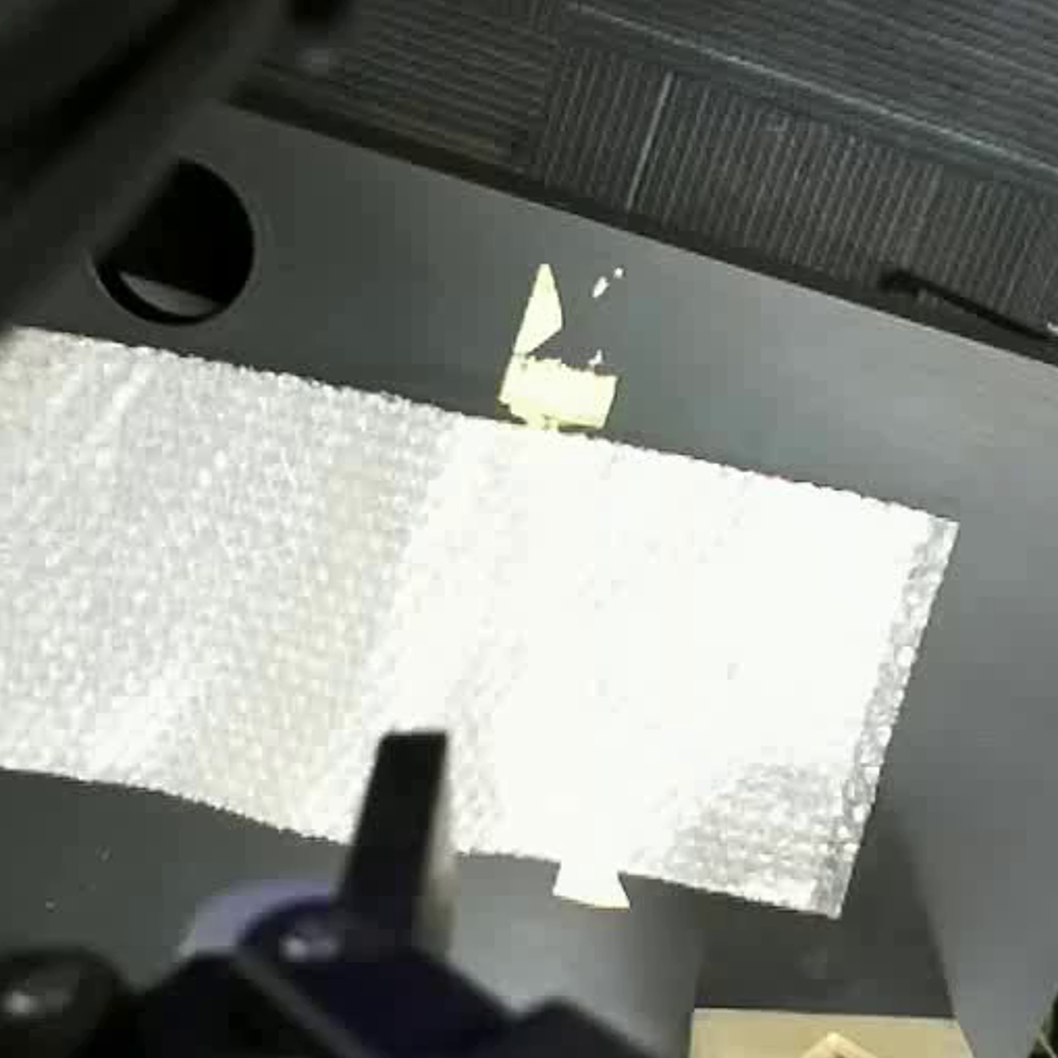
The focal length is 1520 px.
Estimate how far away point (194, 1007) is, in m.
0.115
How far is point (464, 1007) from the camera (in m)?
0.103
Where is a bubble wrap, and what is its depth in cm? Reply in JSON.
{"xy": [196, 568], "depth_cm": 71.5}
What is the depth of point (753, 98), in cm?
144.5
